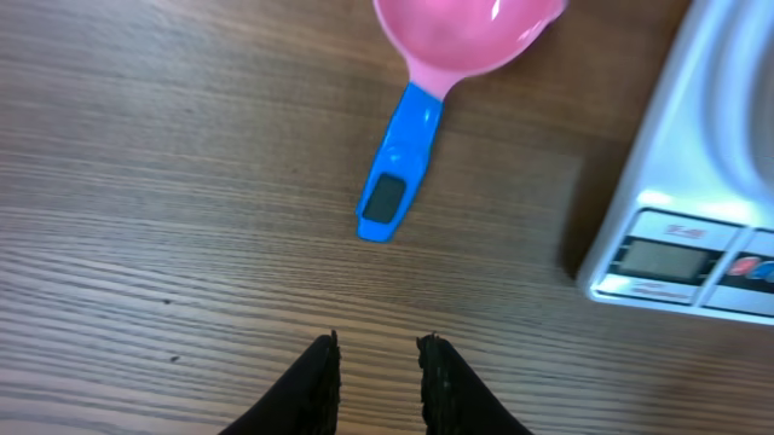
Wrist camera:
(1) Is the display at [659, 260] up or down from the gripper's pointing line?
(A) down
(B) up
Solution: (A) down
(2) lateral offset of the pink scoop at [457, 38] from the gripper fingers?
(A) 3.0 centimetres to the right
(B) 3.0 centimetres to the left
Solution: (A) 3.0 centimetres to the right
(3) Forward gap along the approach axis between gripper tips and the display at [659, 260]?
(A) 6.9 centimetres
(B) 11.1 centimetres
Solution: (B) 11.1 centimetres
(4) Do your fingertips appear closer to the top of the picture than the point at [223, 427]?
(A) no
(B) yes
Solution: (B) yes
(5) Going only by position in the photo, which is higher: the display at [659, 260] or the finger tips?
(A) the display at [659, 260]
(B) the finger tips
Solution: (A) the display at [659, 260]
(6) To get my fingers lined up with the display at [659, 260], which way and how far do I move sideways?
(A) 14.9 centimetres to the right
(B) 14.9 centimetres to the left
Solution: (A) 14.9 centimetres to the right
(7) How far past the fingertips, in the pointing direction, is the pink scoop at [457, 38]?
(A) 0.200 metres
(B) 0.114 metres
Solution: (B) 0.114 metres
